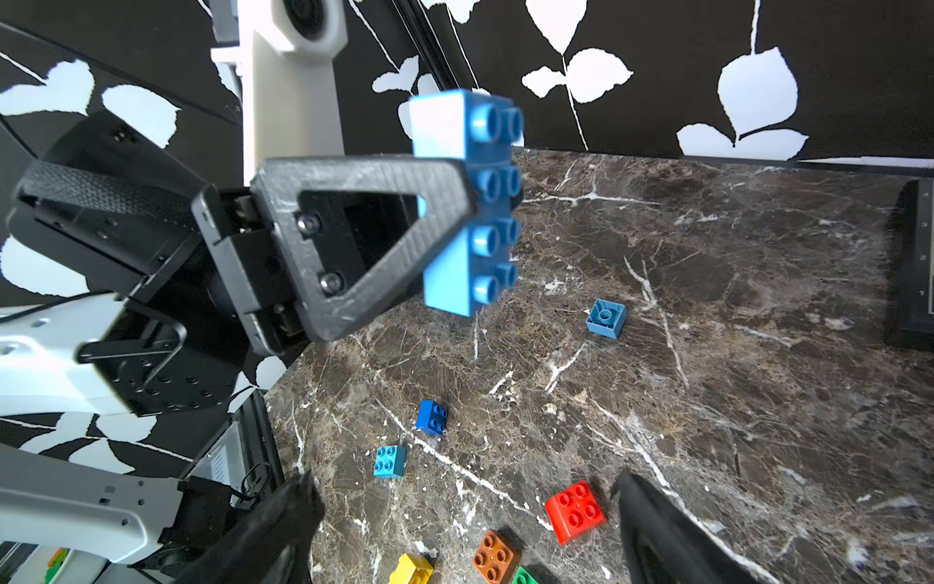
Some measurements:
Relative to my fingers, the small light blue brick near (606, 317) is on my right.
The side offset from the fingertips to the oblong light blue lego brick near (451, 274) works out to 0.5 centimeters to the left.
In the pointing direction, the distance still to close between the jaws and the oblong light blue lego brick near (451, 274) is 3.9 centimeters.
The fingertips would draw even with the small light blue brick near (606, 317) after a forward move of 26.5 centimeters.
